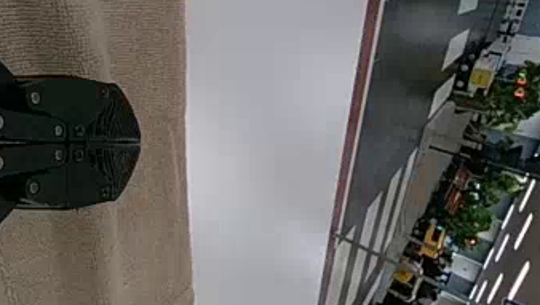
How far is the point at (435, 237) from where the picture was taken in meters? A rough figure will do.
The point at (435, 237) sits about 9.2 m away.
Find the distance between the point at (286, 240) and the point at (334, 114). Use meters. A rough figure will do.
~0.2 m
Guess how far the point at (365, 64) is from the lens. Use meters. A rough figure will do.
Close to 3.0 m.
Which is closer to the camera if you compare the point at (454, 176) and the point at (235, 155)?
The point at (235, 155), I think.
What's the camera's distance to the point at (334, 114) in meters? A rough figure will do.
0.6 m from the camera.
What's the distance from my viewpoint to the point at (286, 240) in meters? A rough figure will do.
The point at (286, 240) sits about 0.6 m away.
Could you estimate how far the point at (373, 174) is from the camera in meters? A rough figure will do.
Depth: 4.5 m.
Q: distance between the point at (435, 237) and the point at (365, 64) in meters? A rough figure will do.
Roughly 7.7 m in a straight line.
